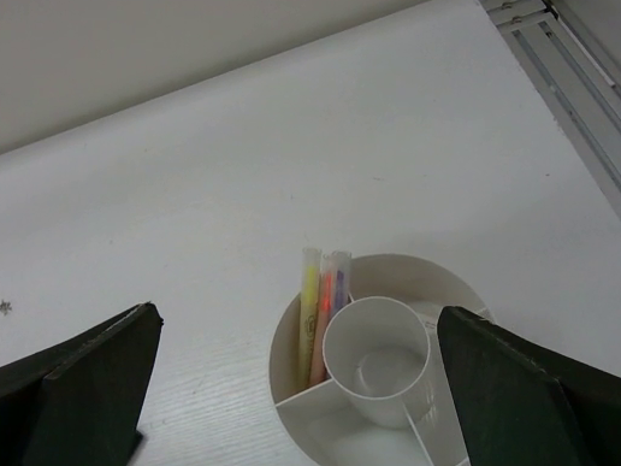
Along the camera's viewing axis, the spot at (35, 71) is 57 centimeters out.
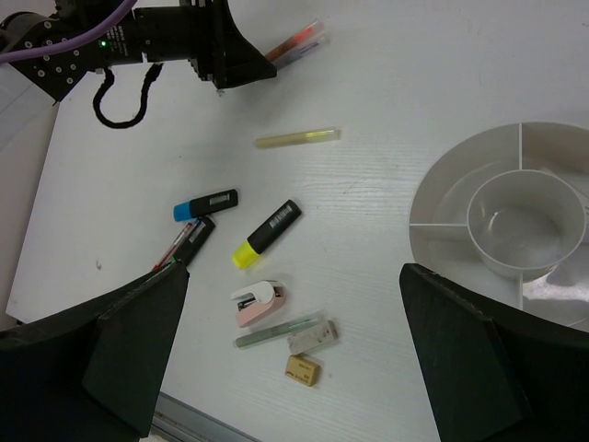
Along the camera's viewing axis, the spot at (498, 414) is 8 centimeters out.
